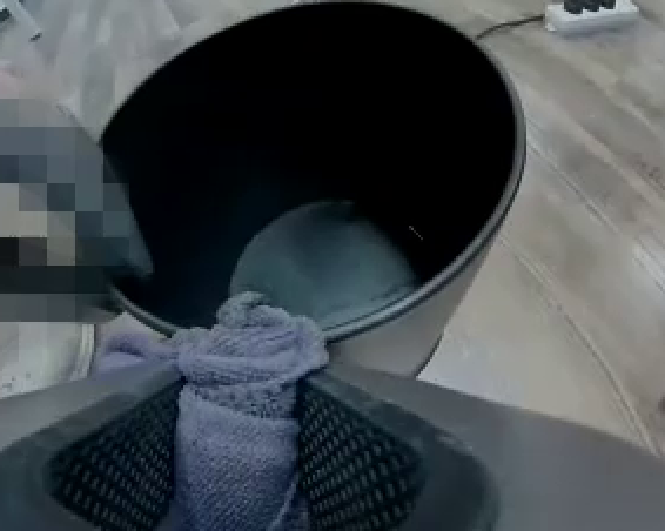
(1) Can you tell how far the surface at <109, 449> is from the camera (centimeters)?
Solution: 6.6 centimeters
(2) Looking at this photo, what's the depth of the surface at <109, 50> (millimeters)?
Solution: 777 millimeters
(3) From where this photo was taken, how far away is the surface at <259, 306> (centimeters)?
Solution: 10.8 centimeters
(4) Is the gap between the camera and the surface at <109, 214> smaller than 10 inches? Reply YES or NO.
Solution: YES
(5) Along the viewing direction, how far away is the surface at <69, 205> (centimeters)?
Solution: 11.1 centimeters
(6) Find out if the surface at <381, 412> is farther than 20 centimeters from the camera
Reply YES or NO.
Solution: NO
